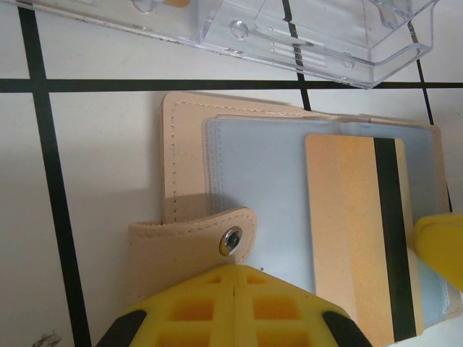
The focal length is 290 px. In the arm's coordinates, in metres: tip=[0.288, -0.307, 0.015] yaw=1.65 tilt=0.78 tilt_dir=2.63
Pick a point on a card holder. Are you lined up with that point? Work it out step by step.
Card holder: at (186, 158)
Where the gripper would land if lowered straight down: (224, 275)
Gap right in the image ≈ -0.017 m
Gap up in the image ≈ 0.038 m
Image right, in the arm's axes = (cos(yaw), sin(yaw)) = (cos(1.65), sin(1.65)) = (-0.079, 0.997)
Image up, in the arm's axes = (-sin(yaw), cos(yaw)) = (-0.997, -0.079)
Move = gap right × image right + gap up × image up = -0.017 × (-0.079, 0.997) + 0.038 × (-0.997, -0.079) = (-0.037, -0.020) m
Goal = tip + move = (0.288, -0.307) + (-0.037, -0.020) = (0.251, -0.327) m
Distance to move = √((-0.037)² + (-0.020)²) = 0.042 m
Lined up (within 0.02 m)? 0.042 ≥ 0.02, so no
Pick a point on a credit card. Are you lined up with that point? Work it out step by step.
Credit card: at (358, 238)
Where the gripper would land if lowered straight down: (224, 275)
Gap right in the image ≈ 0.055 m
Gap up in the image ≈ 0.012 m
Image right, in the arm's axes = (cos(yaw), sin(yaw)) = (cos(1.65), sin(1.65)) = (-0.079, 0.997)
Image up, in the arm's axes = (-sin(yaw), cos(yaw)) = (-0.997, -0.079)
Move = gap right × image right + gap up × image up = 0.055 × (-0.079, 0.997) + 0.012 × (-0.997, -0.079) = (-0.016, 0.054) m
Goal = tip + move = (0.288, -0.307) + (-0.016, 0.054) = (0.272, -0.253) m
Distance to move = √((-0.016)² + 0.054²) = 0.056 m
Lined up (within 0.02 m)? 0.056 ≥ 0.02, so no
